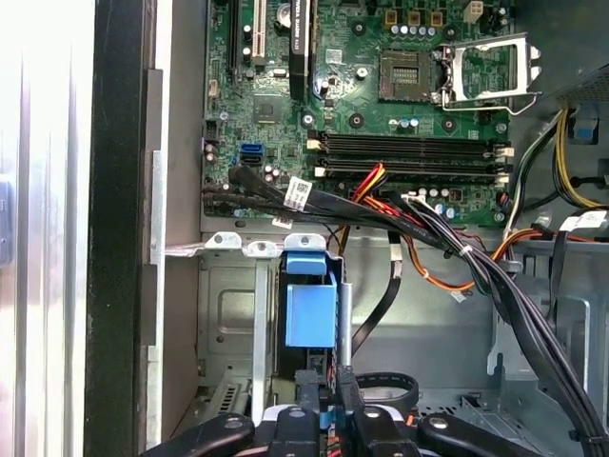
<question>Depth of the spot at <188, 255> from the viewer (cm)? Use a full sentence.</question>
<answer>The spot at <188, 255> appears at a camera distance of 16.0 cm.</answer>
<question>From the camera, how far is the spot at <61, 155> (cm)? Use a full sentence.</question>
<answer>The spot at <61, 155> is at a depth of 30.8 cm.</answer>
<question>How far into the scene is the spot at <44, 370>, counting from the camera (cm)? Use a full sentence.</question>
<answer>The photo places the spot at <44, 370> at a depth of 31.0 cm.</answer>
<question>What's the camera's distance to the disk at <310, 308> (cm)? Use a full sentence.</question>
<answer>The disk at <310, 308> lies at roughly 15.9 cm from the camera.</answer>
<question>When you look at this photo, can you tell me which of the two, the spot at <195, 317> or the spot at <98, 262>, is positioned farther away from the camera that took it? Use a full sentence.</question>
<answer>Depth comparison of the spot at <195, 317> and the spot at <98, 262>: the farther is the spot at <195, 317>.</answer>
